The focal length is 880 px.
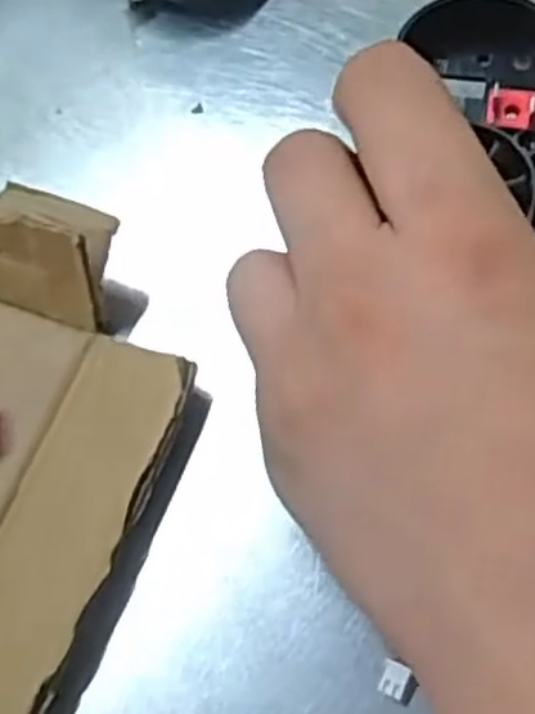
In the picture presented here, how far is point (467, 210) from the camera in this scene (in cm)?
16.8

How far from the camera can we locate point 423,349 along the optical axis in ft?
0.536

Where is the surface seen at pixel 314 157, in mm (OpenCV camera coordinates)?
(11, -43, 201)

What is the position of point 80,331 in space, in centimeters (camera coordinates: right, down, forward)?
(-5.1, -0.6, 24.8)

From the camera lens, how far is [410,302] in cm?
16.6

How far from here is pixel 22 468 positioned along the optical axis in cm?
23.5

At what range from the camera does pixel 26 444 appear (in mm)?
238

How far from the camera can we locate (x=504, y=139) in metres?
0.224

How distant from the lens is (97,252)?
23.6cm

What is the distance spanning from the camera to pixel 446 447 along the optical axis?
0.161m

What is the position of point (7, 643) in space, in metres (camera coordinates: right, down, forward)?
(-0.091, 0.101, 0.306)

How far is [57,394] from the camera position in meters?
0.244

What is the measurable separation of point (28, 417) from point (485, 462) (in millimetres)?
133
